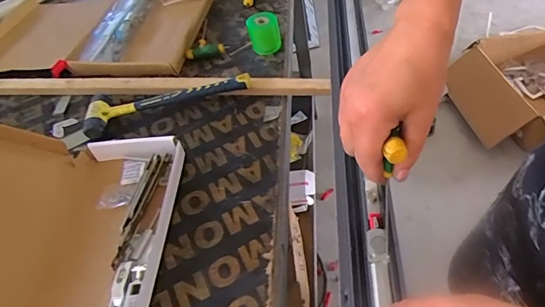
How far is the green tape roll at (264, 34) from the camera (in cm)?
73.6
